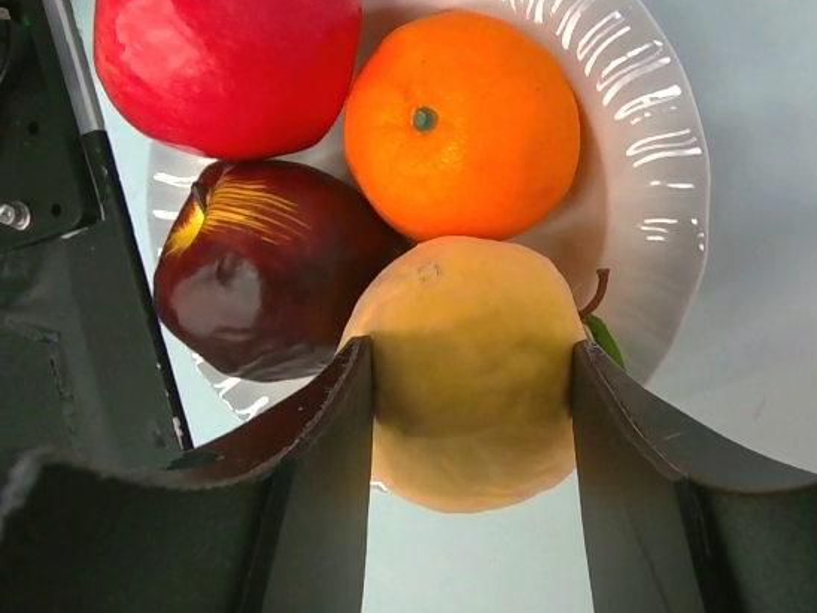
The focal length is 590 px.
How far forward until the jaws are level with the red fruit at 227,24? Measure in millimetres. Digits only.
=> 66
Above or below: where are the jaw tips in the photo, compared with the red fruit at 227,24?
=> below
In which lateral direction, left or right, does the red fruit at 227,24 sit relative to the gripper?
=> left
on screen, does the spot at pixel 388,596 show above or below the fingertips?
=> below
